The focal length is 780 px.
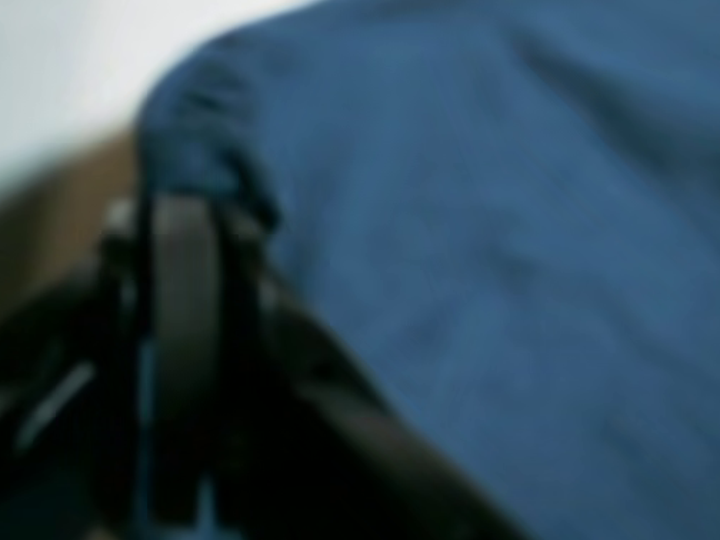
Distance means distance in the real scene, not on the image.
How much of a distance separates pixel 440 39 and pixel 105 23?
0.092 metres

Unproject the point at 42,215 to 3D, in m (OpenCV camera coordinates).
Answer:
(-0.072, -0.013, 0.166)

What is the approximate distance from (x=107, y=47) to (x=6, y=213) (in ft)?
0.161

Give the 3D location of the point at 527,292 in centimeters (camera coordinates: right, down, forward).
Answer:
(4.2, 0.6, 22.4)

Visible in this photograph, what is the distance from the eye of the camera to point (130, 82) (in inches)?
7.22

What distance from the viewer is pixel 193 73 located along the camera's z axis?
0.191 meters

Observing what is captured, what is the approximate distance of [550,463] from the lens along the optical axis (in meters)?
0.220

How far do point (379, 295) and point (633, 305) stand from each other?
8.2cm

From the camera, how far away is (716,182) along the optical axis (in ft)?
0.880

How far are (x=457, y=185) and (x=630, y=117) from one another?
6.6cm

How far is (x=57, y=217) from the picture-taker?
0.168 meters

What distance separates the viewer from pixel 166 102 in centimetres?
18.6

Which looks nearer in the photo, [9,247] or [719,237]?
[9,247]

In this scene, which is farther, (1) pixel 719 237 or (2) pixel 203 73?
(1) pixel 719 237

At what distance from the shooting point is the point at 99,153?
0.577 feet

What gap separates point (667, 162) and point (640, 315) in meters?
0.048

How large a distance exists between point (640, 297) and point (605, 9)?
0.290 ft

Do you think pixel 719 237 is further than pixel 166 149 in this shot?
Yes

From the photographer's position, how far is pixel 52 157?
17.0 centimetres

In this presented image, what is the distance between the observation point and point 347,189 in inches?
7.79

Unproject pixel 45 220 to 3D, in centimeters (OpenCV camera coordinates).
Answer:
(-7.1, -1.2, 16.6)
